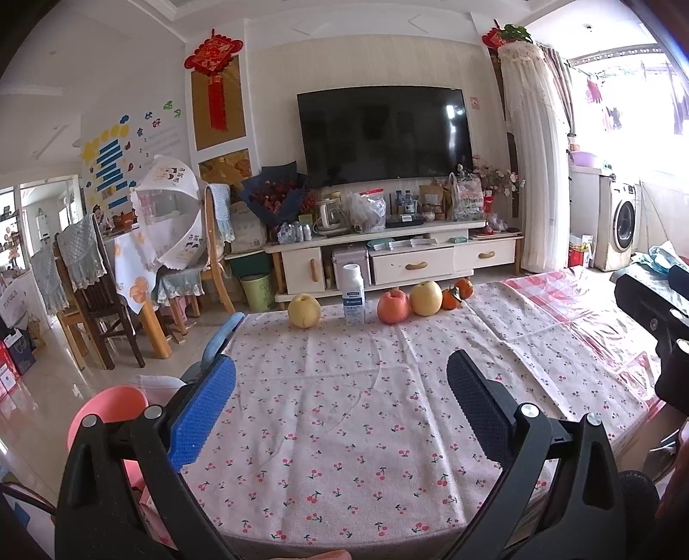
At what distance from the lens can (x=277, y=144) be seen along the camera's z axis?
1.63 metres

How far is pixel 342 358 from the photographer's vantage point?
496mm

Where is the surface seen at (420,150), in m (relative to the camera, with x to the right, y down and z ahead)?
(0.564, -0.917, 1.634)

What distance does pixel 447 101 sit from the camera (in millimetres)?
1492

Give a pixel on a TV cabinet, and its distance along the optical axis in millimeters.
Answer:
(388, 263), 1620 millimeters

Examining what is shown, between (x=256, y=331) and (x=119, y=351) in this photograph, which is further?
(x=119, y=351)

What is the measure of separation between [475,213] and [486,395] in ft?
5.92

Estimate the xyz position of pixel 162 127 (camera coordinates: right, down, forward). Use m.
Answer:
(-1.457, -1.257, 1.514)

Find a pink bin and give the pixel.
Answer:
[108, 407]

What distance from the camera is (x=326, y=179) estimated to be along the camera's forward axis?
1697mm

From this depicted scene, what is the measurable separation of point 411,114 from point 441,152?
1.140 feet

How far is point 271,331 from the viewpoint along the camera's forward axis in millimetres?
622

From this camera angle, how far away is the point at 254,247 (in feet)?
5.57

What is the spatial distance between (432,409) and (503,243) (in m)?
1.71

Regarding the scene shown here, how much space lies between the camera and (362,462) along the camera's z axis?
0.28m

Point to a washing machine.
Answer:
(622, 224)

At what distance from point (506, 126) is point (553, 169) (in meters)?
0.58

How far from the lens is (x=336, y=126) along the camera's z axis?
5.116 ft

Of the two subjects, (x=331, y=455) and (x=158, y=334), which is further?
(x=158, y=334)

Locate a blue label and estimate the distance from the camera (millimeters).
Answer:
[353, 294], 583 millimeters

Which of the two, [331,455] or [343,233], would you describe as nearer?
[331,455]

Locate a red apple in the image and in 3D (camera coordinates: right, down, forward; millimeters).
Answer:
[393,306], at (115, 55, 568)

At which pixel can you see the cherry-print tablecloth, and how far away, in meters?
(353, 409), 0.368 meters
